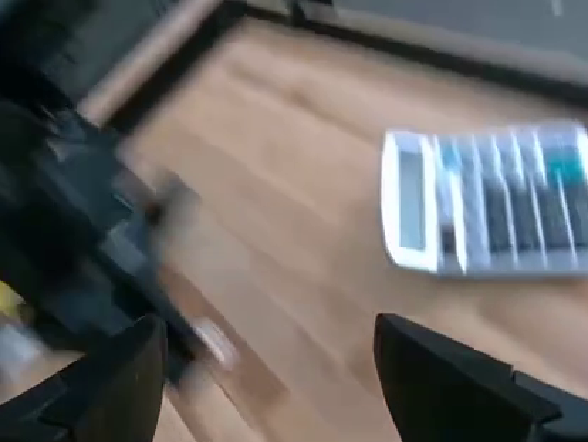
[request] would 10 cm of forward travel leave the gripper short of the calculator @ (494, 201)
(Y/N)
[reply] Y
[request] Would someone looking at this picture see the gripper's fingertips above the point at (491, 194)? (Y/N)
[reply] N
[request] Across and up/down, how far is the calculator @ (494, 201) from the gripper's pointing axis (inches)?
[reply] 7.1 in to the right, 1.1 in down
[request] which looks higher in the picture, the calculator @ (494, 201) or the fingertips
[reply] the calculator @ (494, 201)
